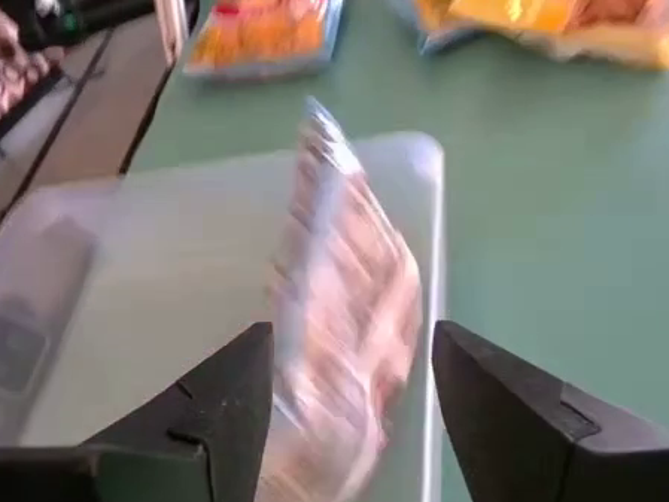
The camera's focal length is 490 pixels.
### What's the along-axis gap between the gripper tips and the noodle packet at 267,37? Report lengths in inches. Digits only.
12.1

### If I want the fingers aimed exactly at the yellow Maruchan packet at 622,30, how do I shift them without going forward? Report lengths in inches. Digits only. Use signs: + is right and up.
[5.9, 3.3]

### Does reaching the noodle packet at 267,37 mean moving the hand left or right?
left

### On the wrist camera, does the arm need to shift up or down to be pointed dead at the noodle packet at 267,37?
up

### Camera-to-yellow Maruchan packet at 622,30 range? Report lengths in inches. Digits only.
10.1

